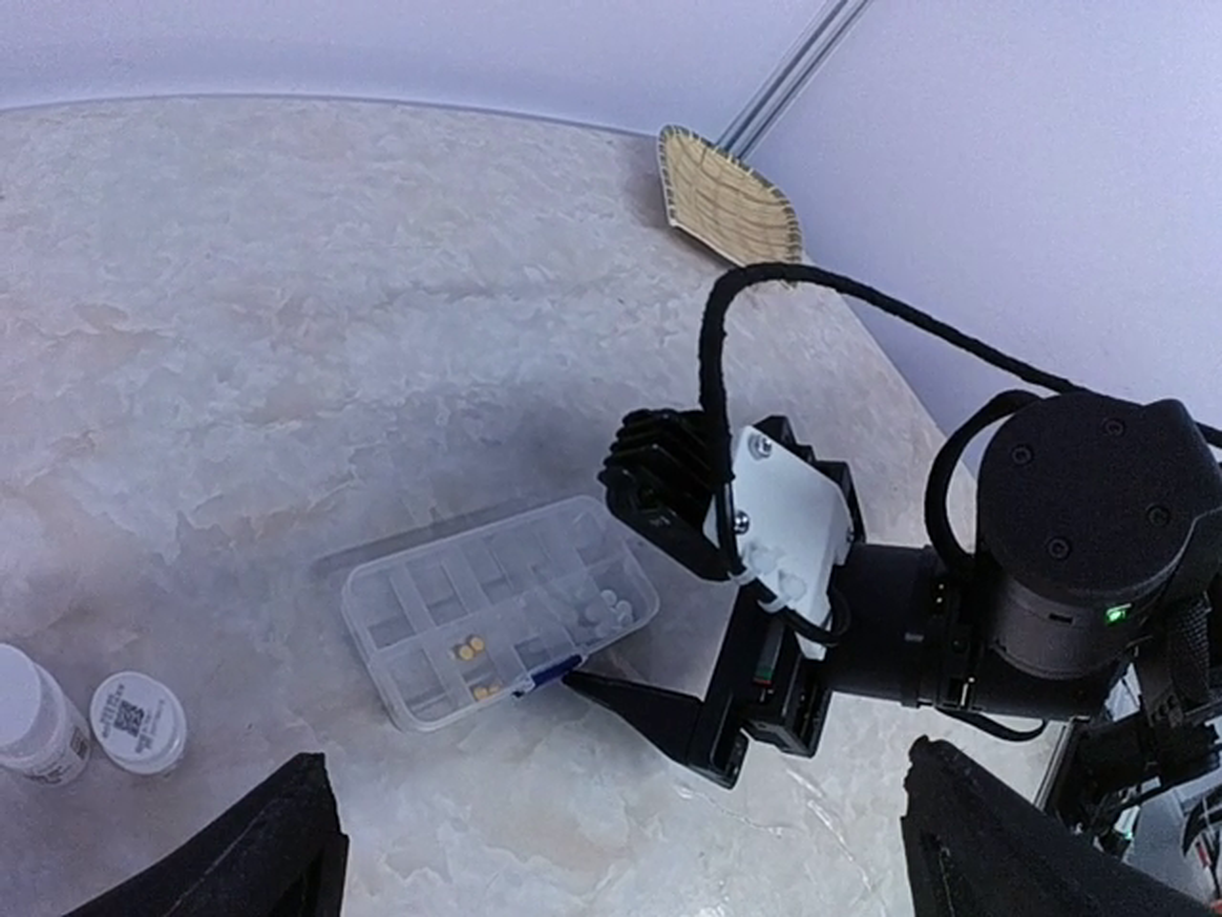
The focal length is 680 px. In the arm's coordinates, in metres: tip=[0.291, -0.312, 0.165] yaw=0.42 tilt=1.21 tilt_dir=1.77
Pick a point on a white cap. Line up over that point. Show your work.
White cap: at (138, 717)
Where the gripper would land: (393, 860)
Offset right in the image ≈ -0.089 m
Offset up in the image ≈ 0.018 m
Image right, in the arm's axes = (cos(yaw), sin(yaw)) = (cos(0.42), sin(0.42)) = (0.913, 0.408)
Image up, in the arm's axes = (-sin(yaw), cos(yaw)) = (-0.408, 0.913)
Move = offset right * image right + offset up * image up = -0.089 * (0.913, 0.408) + 0.018 * (-0.408, 0.913) = (-0.089, -0.020) m
Goal = tip + move = (0.291, -0.312) + (-0.089, -0.020) = (0.202, -0.332) m
Length of the move = sqrt((-0.089)^2 + (-0.020)^2) = 0.091 m
Lined up already (within 0.02 m)? 0.091 >= 0.02, so no
